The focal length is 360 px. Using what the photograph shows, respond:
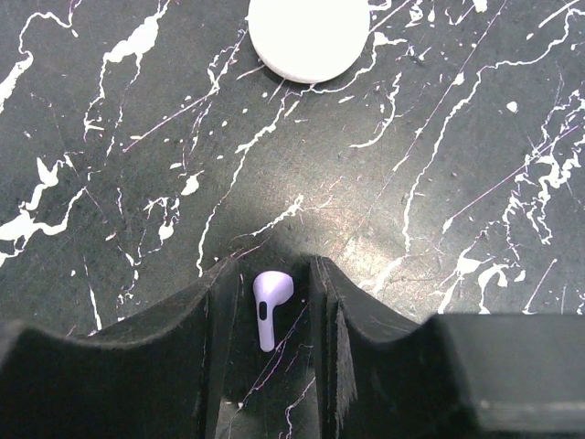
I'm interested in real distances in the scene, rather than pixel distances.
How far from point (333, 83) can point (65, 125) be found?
0.119m

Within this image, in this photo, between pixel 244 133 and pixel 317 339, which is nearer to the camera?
pixel 317 339

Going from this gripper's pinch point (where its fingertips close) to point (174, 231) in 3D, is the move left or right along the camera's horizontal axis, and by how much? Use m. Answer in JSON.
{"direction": "left", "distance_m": 0.043}

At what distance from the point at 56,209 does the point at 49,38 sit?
0.248 feet

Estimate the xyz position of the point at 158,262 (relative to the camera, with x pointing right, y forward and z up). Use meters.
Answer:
(-0.058, 0.153, -0.017)

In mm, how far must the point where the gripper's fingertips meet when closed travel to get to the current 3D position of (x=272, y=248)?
8

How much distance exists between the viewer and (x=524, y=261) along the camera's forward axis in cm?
15.7

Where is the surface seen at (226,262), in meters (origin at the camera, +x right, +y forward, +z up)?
(-0.024, 0.129, -0.014)

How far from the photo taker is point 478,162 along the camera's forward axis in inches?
6.23

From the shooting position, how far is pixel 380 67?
159 mm

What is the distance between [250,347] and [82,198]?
3.79 inches

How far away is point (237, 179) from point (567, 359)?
13.6cm

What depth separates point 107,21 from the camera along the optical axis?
15.8cm

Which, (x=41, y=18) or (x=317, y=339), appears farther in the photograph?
(x=41, y=18)

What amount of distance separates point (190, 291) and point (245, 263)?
0.054 meters

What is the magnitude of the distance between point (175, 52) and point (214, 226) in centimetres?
7.9

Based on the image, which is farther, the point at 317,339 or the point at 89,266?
the point at 89,266

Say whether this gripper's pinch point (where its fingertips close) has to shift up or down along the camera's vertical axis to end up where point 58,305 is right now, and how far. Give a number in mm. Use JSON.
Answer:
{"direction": "down", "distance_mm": 18}

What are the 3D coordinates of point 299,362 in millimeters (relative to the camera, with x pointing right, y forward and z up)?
(3, 153, -59)

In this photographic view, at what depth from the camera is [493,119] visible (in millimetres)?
159

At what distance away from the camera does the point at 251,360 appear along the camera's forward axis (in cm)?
15.2

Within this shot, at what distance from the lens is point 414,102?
0.159m

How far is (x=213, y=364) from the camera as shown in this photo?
96 millimetres

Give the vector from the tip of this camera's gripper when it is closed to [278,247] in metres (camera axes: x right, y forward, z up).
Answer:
(0.002, 0.005, 0.006)

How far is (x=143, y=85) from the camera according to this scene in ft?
0.514
